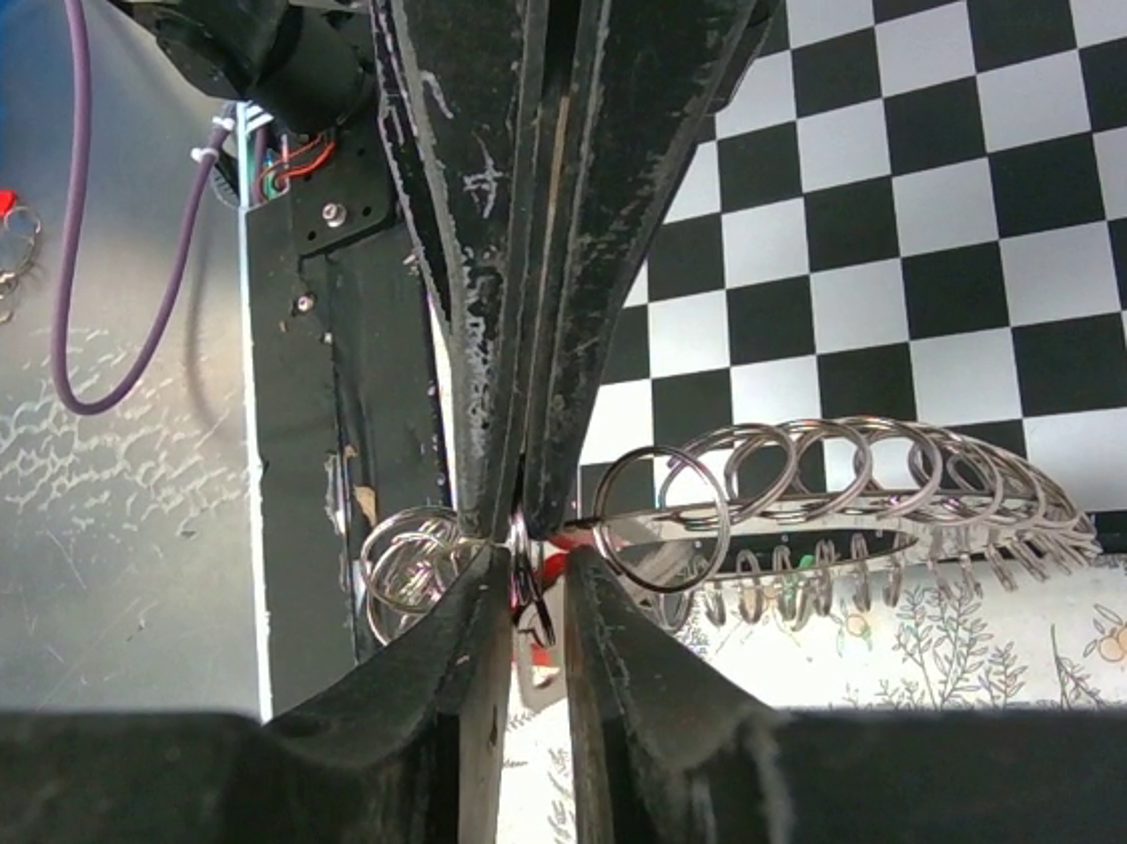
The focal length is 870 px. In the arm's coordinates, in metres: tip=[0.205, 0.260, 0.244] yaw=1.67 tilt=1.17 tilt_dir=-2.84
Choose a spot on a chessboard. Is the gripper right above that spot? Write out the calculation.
Chessboard: at (1019, 235)
Where the gripper would land: (793, 625)
Offset right in the image ≈ 0.100 m
Offset up in the image ≈ 0.142 m
Image right, in the arm's axes = (cos(yaw), sin(yaw)) = (cos(1.67), sin(1.67)) = (-0.099, 0.995)
Image up, in the arm's axes = (-sin(yaw), cos(yaw)) = (-0.995, -0.099)
Move = offset right · image right + offset up · image up = 0.100 · (-0.099, 0.995) + 0.142 · (-0.995, -0.099) = (-0.151, 0.085) m
Goal = tip + move = (0.205, 0.260) + (-0.151, 0.085) = (0.054, 0.345) m
Length of the move = √((-0.151)² + 0.085²) = 0.173 m
Lined up (within 0.02 m)? 0.173 ≥ 0.02, so no
